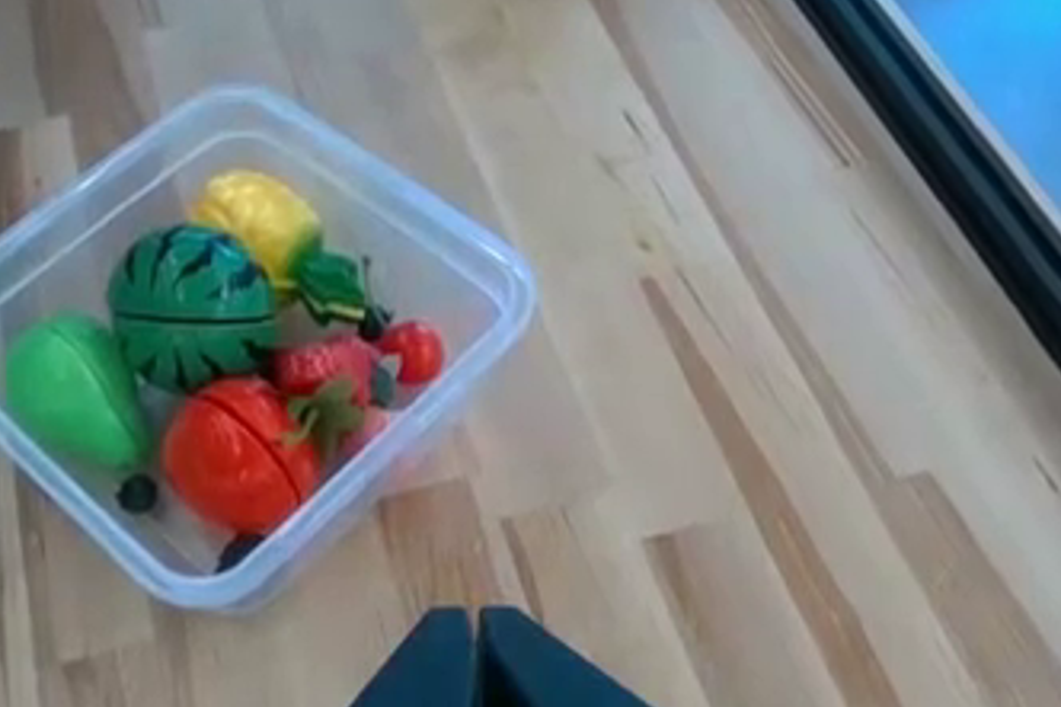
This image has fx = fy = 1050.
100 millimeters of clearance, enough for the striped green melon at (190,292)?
yes

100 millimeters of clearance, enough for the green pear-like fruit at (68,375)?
yes

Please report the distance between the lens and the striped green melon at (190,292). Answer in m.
0.366

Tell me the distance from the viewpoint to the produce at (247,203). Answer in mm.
388

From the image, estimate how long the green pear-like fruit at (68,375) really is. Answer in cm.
6.1

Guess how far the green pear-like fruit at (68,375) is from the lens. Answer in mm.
375

